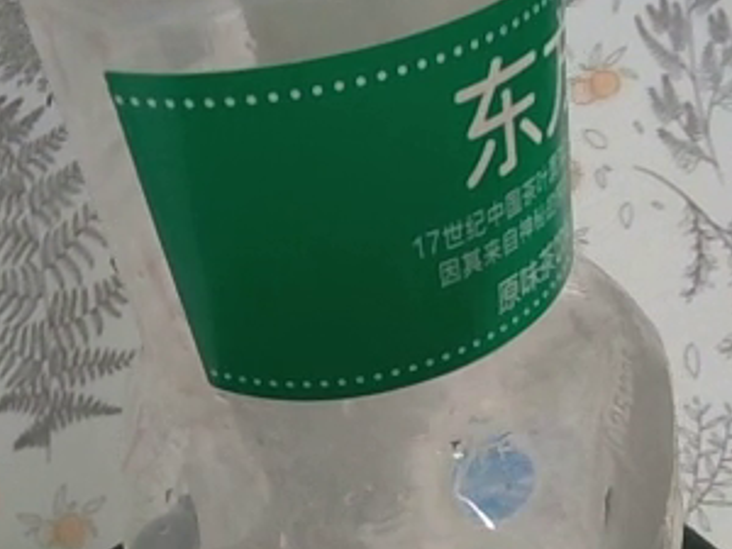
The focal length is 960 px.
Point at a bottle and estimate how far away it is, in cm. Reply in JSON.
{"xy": [406, 535], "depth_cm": 8.0}
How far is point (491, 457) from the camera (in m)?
0.079
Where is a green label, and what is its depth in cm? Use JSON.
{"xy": [362, 211], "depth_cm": 6.4}
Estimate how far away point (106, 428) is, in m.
0.361
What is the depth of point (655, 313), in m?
0.326
